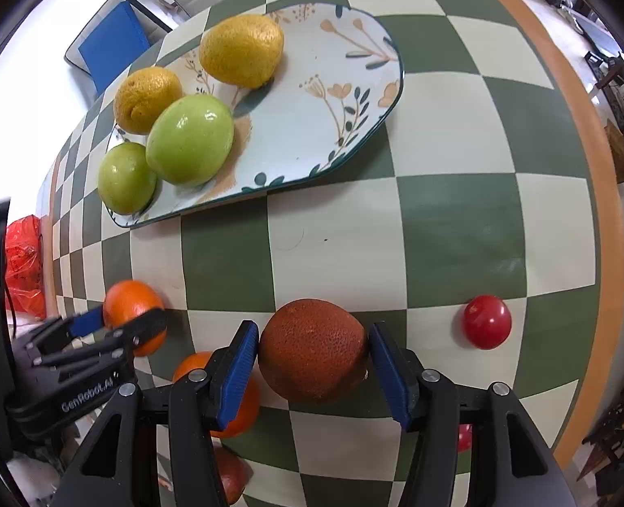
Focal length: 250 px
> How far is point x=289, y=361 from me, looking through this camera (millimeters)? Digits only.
91
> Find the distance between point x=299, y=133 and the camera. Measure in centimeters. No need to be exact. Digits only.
14
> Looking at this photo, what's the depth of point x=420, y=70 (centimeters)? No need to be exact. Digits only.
12
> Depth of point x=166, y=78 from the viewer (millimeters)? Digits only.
132
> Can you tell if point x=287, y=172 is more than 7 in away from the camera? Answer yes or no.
no
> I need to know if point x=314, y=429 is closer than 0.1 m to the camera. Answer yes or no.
no
